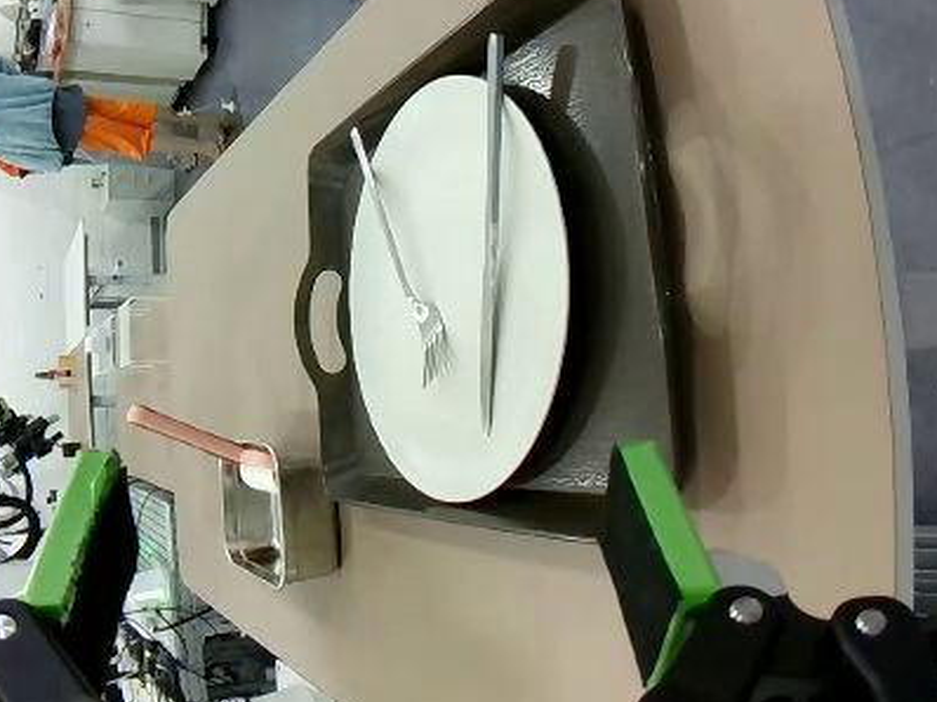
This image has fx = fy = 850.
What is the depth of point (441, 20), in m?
0.58
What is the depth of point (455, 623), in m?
0.53
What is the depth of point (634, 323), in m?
0.39
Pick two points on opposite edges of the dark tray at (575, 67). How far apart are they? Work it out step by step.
Real size ≈ 28.9 cm
Opposite edges: (454, 30), (505, 527)
Size in pixels = √((505 - 454)² + (527 - 30)²) = 500 px
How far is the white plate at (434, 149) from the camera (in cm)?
51.0
